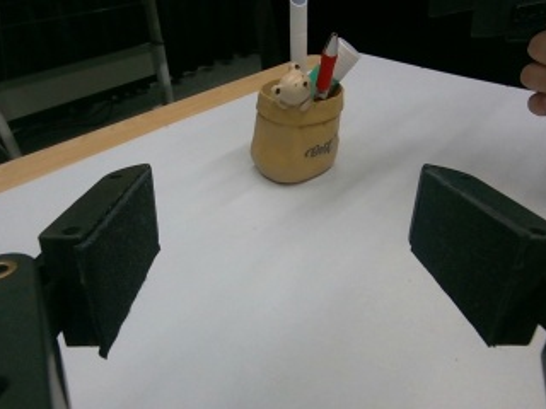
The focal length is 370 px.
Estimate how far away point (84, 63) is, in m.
1.638
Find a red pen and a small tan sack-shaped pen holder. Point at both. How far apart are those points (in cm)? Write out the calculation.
Red pen: at (328, 58), depth ≈ 26.7 cm
Small tan sack-shaped pen holder: at (296, 140), depth ≈ 31.8 cm
Gap across the image ≈ 5.4 cm
Depth gap = 31.8 - 26.7 = 5.1 cm
Distance = √(gap across the image² + depth gap²) = √(5.4² + 5.1²) = 7.4 cm
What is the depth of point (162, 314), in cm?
23.9
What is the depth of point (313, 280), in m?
0.257
